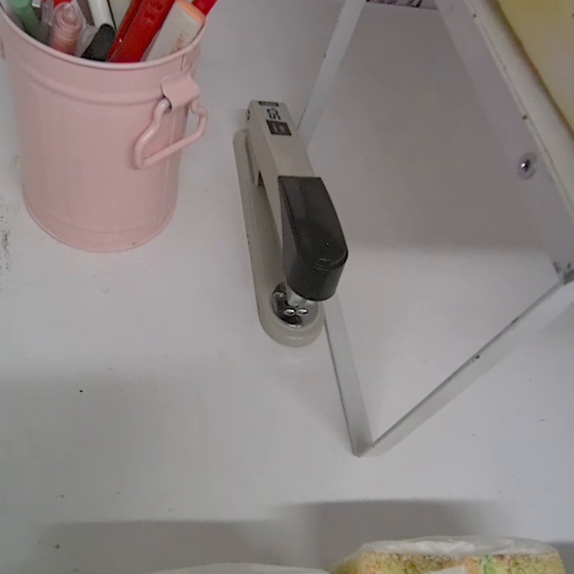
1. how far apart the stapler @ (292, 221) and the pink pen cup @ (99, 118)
Just about 10.5 cm.
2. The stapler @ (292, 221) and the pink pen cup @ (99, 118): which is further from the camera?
The farther one is the stapler.
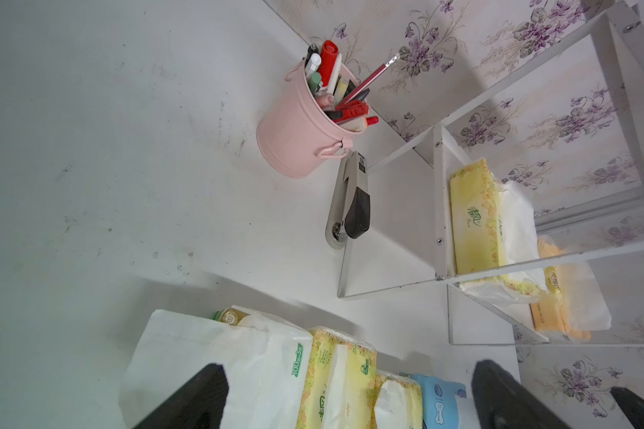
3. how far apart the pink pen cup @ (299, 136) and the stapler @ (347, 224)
Just about 11.9 cm.
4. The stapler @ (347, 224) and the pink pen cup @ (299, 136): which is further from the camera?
The farther one is the stapler.
